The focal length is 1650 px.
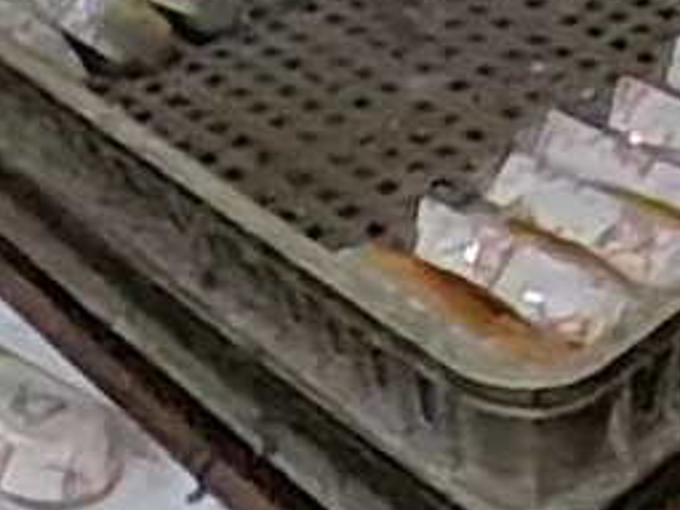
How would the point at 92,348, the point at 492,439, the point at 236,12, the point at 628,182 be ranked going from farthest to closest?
the point at 236,12, the point at 92,348, the point at 628,182, the point at 492,439

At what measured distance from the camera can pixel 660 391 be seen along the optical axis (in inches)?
30.28

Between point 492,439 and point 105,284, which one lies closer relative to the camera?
point 492,439

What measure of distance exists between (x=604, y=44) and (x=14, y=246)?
1.328ft

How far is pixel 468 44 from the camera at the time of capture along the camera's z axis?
108.4 cm

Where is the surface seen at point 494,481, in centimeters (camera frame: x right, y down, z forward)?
(7.0, 10.3, 75.2)

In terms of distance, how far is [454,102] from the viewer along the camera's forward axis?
3.394 feet

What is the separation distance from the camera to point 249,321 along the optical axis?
86.7cm

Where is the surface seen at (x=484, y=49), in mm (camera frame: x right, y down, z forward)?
(94, -135, 1073)

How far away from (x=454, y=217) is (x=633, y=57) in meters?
0.29

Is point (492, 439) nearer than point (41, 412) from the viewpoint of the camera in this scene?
Yes

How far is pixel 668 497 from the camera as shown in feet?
2.57

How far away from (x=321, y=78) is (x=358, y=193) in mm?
141

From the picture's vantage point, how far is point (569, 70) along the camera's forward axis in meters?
1.04

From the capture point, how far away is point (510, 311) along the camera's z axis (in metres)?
0.76

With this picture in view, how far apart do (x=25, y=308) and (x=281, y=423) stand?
0.19 m

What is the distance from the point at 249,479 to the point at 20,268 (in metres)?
0.25

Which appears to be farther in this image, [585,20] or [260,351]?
[585,20]

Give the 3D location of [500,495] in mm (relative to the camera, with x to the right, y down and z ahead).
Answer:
(73, 109, 755)

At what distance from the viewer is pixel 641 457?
0.76 metres

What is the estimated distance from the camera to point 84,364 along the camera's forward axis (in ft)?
3.17

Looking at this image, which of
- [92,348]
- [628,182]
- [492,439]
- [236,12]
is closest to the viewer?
[492,439]

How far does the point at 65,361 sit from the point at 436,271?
26.7cm
